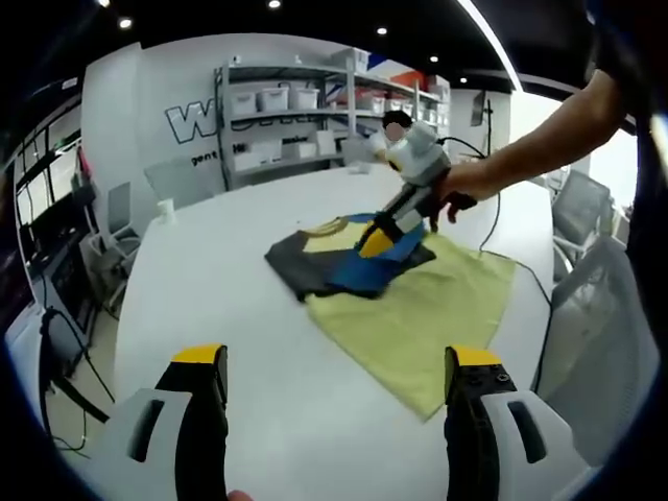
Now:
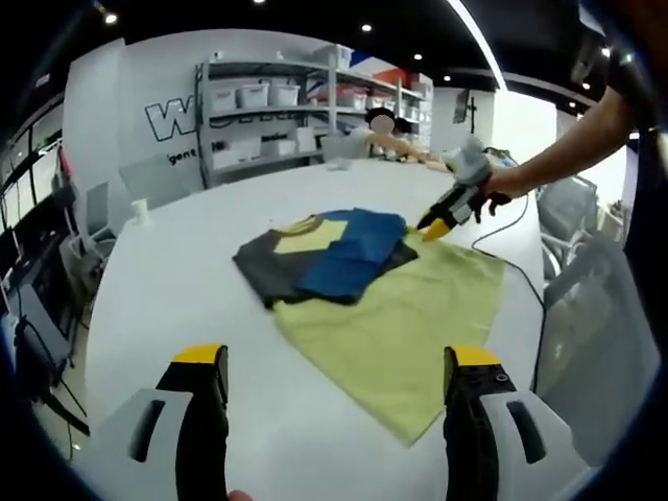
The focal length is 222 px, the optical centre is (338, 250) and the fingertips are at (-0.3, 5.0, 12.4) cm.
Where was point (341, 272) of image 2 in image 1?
[366, 270]
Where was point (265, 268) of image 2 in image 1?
[296, 265]
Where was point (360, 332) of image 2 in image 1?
[384, 323]
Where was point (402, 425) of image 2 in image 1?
[418, 404]
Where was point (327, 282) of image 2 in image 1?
[353, 278]
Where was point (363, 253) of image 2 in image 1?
[385, 253]
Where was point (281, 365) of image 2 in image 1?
[313, 351]
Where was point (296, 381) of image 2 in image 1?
[325, 366]
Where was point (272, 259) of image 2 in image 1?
[303, 257]
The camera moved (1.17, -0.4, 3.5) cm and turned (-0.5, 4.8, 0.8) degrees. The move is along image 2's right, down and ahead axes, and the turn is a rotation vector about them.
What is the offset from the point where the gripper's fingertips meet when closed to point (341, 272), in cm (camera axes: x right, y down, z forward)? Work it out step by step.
Match in image 1: (366, 270)
Lens distortion: small
With the camera's turn undone = (366, 270) rotated by (0.5, -4.8, -0.8) degrees = (348, 268)
Shift in x = 348 - 341 = 7 px, too small to triangulate
Depth by eye ≈ 33.0 cm
Right of the camera ≈ 0.6 cm
Down from the camera ≈ 3.4 cm
From the fingertips = (right, down, depth) - fingertips = (0.6, 3.4, 33.0) - (-0.3, 5.0, 12.4) = (0.9, -1.6, 20.6) cm
Would closing now pinch that exact spot? no
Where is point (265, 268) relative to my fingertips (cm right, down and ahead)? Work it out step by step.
Match in image 1: (296, 265)
Lens distortion: too large to triangulate
Depth by eye ≈ 33.9 cm
Right of the camera ≈ -11.5 cm
Down from the camera ≈ 3.0 cm
From the fingertips = (right, down, depth) - fingertips = (-11.5, 3.0, 33.9) - (-0.3, 5.0, 12.4) = (-11.2, -2.0, 21.5) cm
Would closing now pinch that exact spot? no
